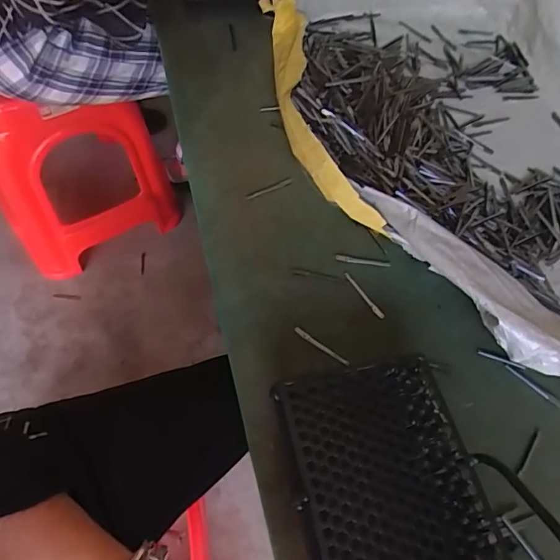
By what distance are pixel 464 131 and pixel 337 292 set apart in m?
0.346

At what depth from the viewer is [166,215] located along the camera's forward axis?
121.5 centimetres

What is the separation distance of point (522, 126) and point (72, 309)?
1.039 meters

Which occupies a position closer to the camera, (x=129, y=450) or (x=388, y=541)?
(x=388, y=541)

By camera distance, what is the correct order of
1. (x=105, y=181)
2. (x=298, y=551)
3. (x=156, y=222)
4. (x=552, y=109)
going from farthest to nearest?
(x=105, y=181) > (x=156, y=222) > (x=552, y=109) > (x=298, y=551)

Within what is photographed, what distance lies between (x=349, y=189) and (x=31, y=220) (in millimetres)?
819

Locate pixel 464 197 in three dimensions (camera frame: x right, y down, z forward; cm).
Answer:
(23.9, -10.6, 57.5)

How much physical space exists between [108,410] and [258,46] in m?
0.590

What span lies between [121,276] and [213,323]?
0.300 meters

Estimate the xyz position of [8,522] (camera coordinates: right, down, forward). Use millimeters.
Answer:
(-155, 139, 255)

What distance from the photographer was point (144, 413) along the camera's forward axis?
511mm

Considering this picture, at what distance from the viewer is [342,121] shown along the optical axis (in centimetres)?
59.4

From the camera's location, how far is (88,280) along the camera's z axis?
116.2cm

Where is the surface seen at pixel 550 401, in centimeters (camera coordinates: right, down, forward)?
(28.5, 12.8, 46.9)

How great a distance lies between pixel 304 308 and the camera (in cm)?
50.5

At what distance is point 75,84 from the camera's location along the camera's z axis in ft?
2.562

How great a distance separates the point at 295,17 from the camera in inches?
27.02

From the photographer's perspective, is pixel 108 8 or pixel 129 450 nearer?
pixel 129 450

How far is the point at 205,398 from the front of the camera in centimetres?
53.8

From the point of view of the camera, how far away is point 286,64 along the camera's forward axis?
0.660 m

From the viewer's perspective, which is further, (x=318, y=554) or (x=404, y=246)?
(x=404, y=246)

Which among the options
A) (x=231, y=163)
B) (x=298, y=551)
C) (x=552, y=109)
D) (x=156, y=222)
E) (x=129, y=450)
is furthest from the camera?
(x=156, y=222)

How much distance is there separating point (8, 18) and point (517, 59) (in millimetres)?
811
